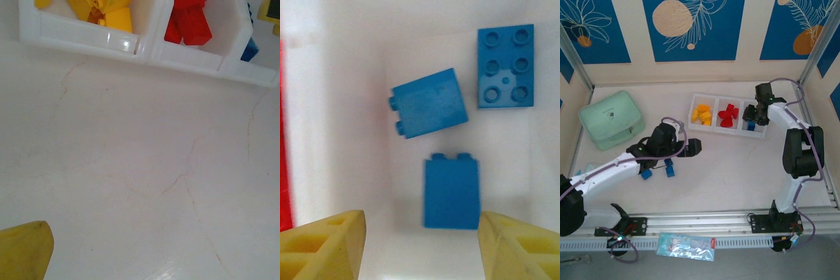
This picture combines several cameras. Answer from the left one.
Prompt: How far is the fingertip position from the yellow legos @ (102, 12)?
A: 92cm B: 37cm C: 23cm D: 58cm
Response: C

